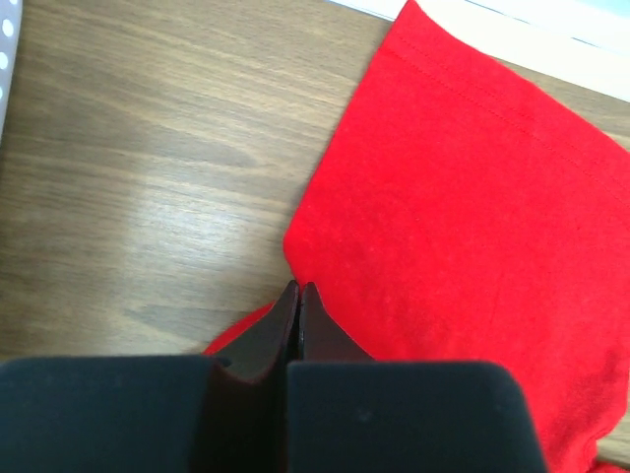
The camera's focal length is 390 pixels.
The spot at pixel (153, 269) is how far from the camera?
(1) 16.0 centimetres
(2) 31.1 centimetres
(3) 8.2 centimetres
(1) 16.0 centimetres

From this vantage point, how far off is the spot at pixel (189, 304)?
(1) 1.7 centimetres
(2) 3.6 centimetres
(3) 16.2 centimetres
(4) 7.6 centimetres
(3) 16.2 centimetres

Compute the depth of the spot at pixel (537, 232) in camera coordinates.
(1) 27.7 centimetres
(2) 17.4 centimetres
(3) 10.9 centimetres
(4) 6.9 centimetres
(2) 17.4 centimetres

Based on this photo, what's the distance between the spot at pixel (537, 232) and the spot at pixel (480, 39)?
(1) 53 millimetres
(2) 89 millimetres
(2) 89 millimetres

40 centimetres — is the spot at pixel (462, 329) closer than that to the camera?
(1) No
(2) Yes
(2) Yes

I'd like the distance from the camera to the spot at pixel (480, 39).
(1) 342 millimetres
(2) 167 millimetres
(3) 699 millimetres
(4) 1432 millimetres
(2) 167 millimetres

